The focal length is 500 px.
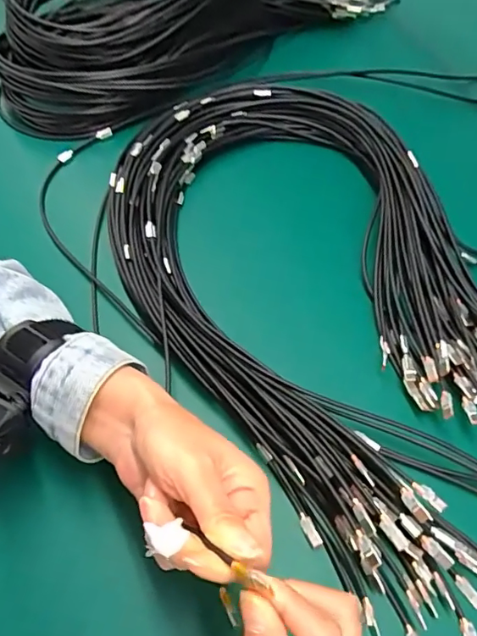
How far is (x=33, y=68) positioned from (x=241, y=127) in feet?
0.739

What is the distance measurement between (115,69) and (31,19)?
0.293 feet

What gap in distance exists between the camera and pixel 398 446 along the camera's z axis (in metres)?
0.363

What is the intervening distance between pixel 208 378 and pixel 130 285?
0.115 m

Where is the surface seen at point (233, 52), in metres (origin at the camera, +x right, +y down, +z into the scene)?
(-0.004, -0.293, 0.641)

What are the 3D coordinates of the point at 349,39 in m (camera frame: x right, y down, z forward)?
(0.140, -0.334, 0.693)

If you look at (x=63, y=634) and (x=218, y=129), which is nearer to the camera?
(x=63, y=634)

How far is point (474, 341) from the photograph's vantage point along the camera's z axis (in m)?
0.419

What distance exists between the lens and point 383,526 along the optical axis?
0.299 metres

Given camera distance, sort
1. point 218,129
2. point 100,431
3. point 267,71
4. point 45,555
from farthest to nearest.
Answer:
point 267,71
point 218,129
point 45,555
point 100,431

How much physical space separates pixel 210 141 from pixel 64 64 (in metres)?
0.173

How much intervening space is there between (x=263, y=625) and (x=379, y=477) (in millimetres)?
165

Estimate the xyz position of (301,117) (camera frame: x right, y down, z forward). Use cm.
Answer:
(6.8, -20.1, 57.3)

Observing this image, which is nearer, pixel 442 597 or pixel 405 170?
pixel 442 597

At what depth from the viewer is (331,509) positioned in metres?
0.326

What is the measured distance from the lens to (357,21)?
27.87 inches

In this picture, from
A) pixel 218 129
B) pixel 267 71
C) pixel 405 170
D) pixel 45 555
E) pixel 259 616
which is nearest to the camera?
pixel 259 616

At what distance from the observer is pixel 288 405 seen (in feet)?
1.167

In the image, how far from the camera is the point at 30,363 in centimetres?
31.0

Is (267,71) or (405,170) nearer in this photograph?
(405,170)

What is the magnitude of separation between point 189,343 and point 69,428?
127 millimetres

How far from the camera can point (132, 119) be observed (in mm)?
575

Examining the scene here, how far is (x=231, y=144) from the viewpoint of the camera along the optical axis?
1.866ft
